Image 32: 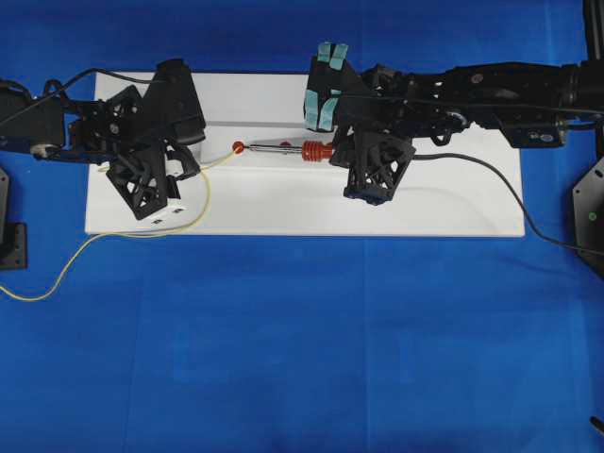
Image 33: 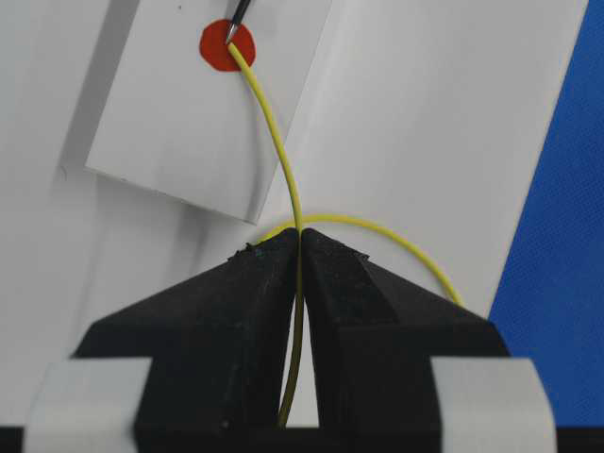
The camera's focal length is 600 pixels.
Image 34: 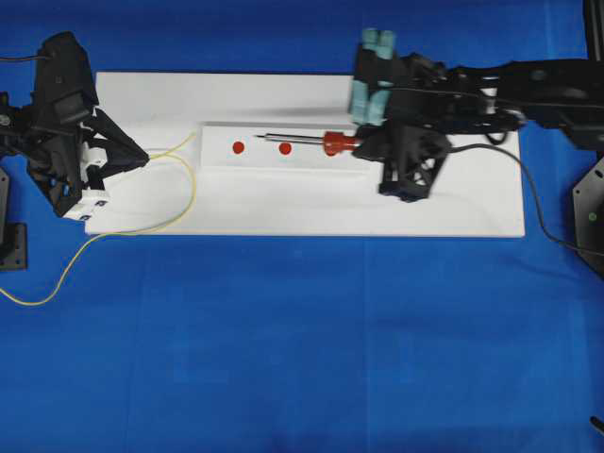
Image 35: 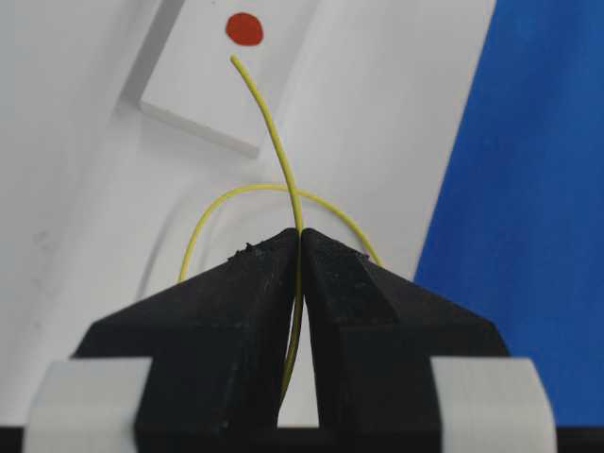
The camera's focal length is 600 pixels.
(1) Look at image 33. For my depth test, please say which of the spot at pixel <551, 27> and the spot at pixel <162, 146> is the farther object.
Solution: The spot at pixel <551, 27> is farther.
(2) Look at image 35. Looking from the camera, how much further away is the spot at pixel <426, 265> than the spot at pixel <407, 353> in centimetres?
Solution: About 21.6 centimeters.
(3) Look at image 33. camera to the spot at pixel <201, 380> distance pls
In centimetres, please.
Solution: It's 6.8 centimeters away.
